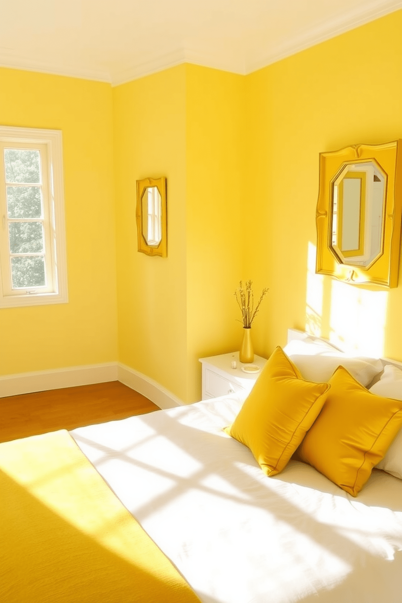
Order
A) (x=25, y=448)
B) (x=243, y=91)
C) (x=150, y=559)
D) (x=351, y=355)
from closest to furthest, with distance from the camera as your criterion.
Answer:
(x=150, y=559), (x=25, y=448), (x=351, y=355), (x=243, y=91)

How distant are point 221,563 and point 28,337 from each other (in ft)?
10.6

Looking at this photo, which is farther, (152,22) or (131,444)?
(152,22)

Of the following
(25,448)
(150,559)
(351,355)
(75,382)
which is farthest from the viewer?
(75,382)

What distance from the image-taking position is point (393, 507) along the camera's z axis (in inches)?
74.5

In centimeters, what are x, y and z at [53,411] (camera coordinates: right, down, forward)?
(-117, 87, 404)

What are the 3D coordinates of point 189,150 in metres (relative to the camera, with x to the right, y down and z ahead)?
(-0.08, -1.05, 3.53)

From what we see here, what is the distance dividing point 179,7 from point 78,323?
8.79 feet

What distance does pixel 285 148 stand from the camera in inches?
134

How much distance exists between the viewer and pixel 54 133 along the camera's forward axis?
165 inches

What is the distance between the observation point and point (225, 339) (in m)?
3.93

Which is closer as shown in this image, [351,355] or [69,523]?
[69,523]

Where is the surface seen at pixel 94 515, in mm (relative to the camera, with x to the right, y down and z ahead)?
(-379, 760, 1813)

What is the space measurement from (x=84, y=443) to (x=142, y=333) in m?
2.00

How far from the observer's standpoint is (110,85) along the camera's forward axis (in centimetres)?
434

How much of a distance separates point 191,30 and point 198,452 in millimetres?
2568

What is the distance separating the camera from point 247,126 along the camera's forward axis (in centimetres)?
374

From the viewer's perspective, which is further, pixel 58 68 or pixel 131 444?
pixel 58 68

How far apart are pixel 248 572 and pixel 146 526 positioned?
1.33 ft

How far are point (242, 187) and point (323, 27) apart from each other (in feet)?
3.94

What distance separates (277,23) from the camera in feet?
10.0

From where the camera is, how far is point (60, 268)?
14.4 ft

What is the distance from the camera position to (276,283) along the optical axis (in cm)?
361
